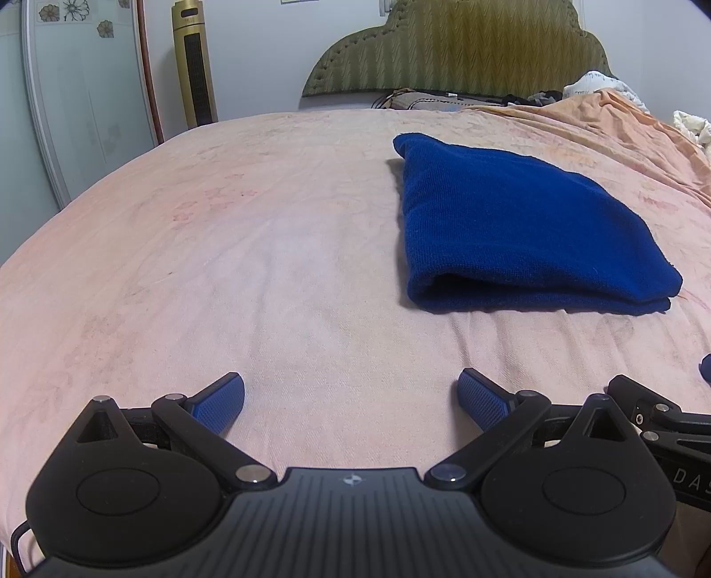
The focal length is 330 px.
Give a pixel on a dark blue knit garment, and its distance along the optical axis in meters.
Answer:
(515,222), 0.203 meters

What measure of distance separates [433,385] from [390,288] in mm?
73

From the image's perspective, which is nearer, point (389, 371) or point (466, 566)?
point (466, 566)

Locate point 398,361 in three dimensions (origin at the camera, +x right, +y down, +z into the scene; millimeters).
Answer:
(22, 32, 160)

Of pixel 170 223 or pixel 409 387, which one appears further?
pixel 170 223

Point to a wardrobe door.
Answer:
[80, 102]

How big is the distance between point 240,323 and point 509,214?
19.0 cm

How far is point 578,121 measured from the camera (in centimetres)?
58.8

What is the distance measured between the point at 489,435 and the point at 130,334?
0.672 ft

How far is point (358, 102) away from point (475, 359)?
155.7cm

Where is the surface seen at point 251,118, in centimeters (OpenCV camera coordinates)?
(-25.8, -44.7, 73.0)

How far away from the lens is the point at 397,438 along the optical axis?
0.422ft

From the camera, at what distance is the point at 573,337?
0.162m

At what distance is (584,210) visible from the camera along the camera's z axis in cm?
22.2

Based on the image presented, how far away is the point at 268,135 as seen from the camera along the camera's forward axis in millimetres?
547

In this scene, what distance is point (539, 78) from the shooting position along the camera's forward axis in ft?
4.287

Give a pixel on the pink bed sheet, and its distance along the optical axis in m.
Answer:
(221, 248), 0.248 m

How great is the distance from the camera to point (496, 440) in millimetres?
68

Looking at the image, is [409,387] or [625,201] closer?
[409,387]

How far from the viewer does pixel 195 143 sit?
0.574 metres
